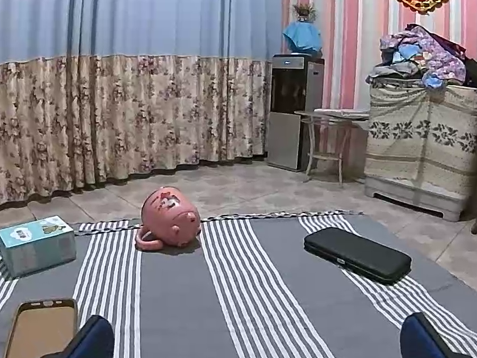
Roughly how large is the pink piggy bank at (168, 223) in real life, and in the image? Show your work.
True span ≈ 8.7 cm
Edge pixels: (168, 187), (168, 244)
Span in pixels = 244 - 187 = 57 px
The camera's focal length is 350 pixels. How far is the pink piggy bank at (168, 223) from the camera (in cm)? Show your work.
Depth = focal length · true span / span in pixels = 350 · 8.7 / 57 = 53.4 cm
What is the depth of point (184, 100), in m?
2.702
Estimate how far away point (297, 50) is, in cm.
285.8
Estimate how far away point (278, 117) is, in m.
3.079
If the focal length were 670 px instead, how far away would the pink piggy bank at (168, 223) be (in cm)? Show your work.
Depth = focal length · true span / span in pixels = 670 · 8.7 / 57 = 102.3 cm
